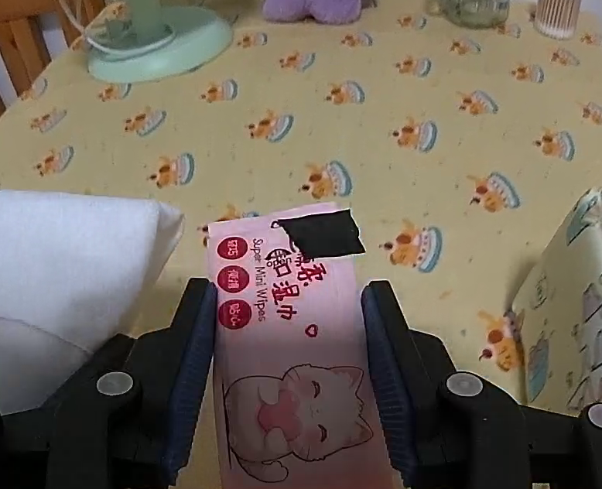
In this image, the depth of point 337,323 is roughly 12 centimeters.
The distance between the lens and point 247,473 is 10 centimeters.
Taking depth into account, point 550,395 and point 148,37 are 49 centimeters apart.
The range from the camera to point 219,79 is 44 centimeters.
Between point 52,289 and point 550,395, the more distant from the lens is point 550,395.
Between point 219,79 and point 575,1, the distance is 41 centimeters.
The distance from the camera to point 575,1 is 43 centimeters.
